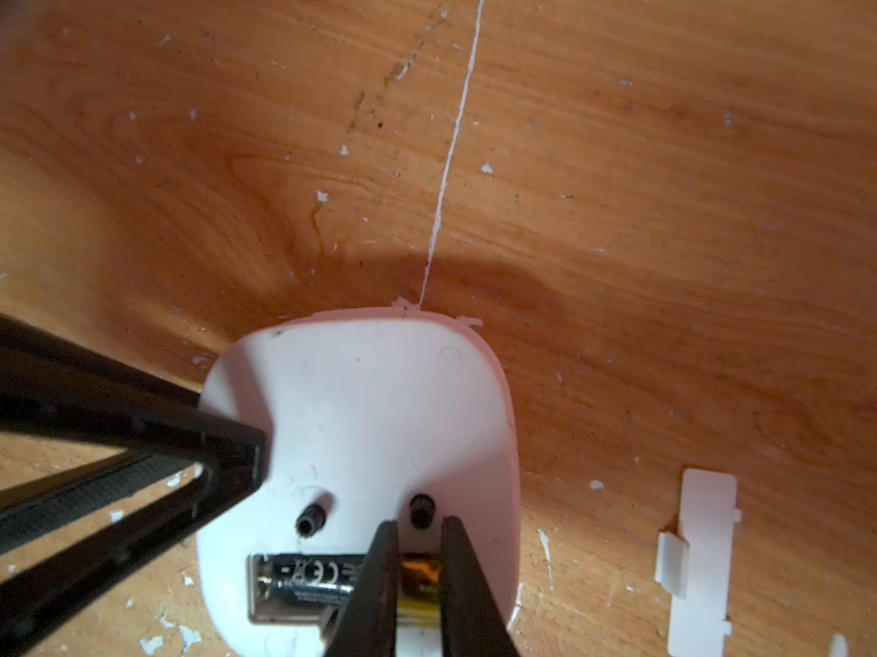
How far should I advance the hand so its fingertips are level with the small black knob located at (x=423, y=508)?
Roughly 7 millimetres

